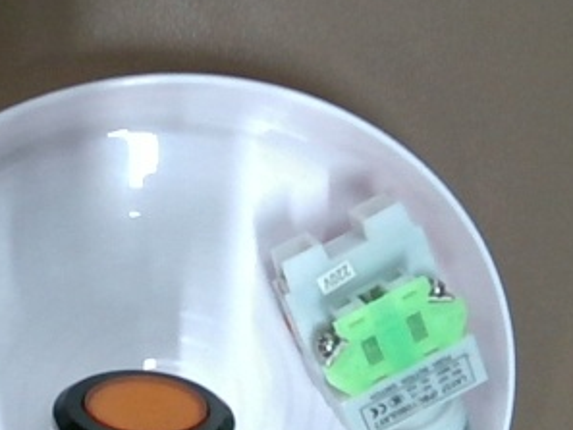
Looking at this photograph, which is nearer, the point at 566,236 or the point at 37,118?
the point at 37,118

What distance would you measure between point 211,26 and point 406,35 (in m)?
0.049

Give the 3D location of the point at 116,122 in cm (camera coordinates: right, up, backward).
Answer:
(-3.8, 2.1, -16.4)

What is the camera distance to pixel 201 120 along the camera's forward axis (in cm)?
17.0

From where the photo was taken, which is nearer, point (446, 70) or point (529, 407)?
point (446, 70)

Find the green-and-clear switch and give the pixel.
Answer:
(396, 365)

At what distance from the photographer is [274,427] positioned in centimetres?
20.6

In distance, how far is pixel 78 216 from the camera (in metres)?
0.172

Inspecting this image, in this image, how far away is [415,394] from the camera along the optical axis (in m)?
0.183

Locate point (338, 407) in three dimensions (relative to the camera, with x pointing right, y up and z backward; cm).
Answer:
(1.2, -4.6, -18.1)

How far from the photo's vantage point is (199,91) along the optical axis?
0.527ft

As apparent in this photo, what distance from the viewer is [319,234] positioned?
0.622 ft

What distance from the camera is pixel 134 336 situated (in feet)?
0.609

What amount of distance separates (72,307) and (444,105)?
4.20 inches

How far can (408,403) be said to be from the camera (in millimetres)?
183

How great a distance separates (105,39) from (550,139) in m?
0.120

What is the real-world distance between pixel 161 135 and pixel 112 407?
64mm

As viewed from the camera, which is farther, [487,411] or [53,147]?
[487,411]
